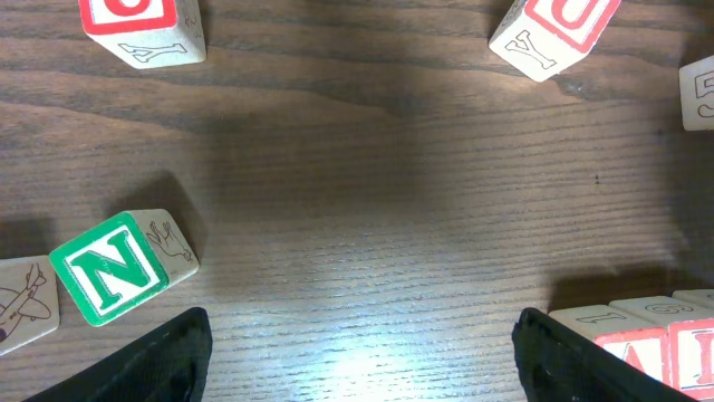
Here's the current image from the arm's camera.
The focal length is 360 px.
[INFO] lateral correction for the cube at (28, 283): left
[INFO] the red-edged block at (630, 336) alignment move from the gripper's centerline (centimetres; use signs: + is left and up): [-10.3, -3.3]
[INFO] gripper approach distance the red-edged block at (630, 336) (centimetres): 2.9
